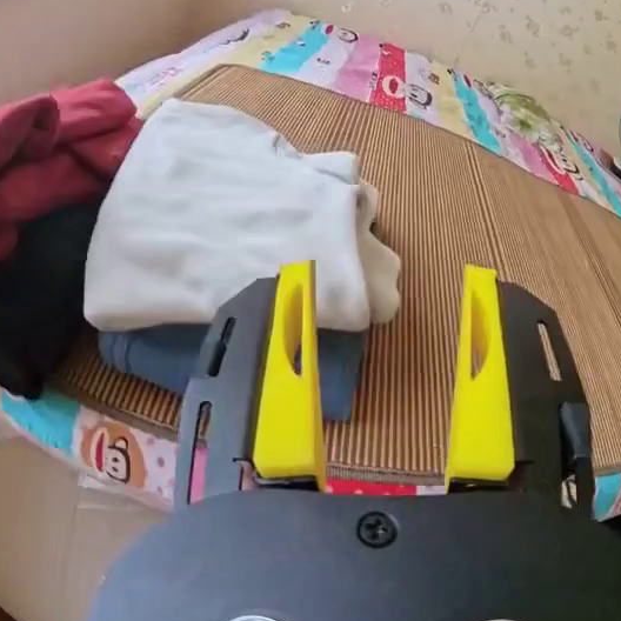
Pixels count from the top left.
the spot at (269, 61) depth estimate (centimeters)	76.8
nearer item, the spot at (575, 127) vs the spot at (342, 453)	spot at (342, 453)
spatial distance the spot at (575, 127) to the spot at (144, 29) (centimeters)	195.8
the spot at (619, 474) observed depth (centimeters)	29.6
distance between the spot at (342, 453) and the spot at (269, 61) (centimeters)	94.8
lens-to-spot at (144, 29) distance (centimeters)	90.2
depth of the spot at (588, 38) (centimeters)	75.5
estimated 3D distance, the spot at (588, 38) to the spot at (619, 474) (centimeters)	165.5
